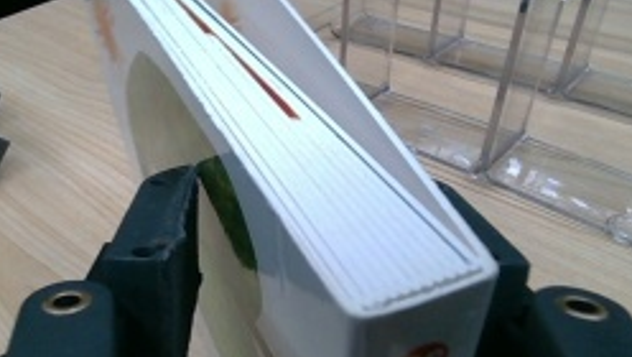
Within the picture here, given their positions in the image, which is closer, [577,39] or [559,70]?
[577,39]

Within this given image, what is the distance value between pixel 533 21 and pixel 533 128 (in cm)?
8.9

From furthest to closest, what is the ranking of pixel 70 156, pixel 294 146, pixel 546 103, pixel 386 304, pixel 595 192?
pixel 546 103 → pixel 70 156 → pixel 595 192 → pixel 294 146 → pixel 386 304

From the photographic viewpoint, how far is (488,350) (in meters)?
0.082

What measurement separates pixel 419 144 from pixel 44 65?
27.7 cm

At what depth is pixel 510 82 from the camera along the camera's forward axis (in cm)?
24.2

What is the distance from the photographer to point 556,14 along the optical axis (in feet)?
0.839

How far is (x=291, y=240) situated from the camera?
0.231 ft

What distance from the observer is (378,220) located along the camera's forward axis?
0.074 metres

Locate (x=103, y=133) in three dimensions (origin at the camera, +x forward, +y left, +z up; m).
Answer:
(0.315, 0.126, 0.027)

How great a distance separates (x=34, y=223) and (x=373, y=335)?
23.6 cm

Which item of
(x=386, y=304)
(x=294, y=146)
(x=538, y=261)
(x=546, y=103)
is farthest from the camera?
(x=546, y=103)

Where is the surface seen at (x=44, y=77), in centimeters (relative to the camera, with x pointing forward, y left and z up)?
(37.4, 19.3, 7.2)

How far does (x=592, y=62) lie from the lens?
37.3cm

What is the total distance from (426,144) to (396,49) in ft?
0.374

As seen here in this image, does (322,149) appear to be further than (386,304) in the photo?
Yes

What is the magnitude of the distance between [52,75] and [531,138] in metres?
0.311

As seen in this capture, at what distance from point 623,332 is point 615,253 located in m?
0.185

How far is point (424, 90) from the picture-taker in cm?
34.6

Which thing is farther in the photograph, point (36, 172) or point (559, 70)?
point (559, 70)

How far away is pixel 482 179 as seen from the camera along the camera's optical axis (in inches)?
10.86

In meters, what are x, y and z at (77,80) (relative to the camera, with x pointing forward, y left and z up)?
(0.368, 0.165, 0.068)

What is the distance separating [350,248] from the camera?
0.070 metres
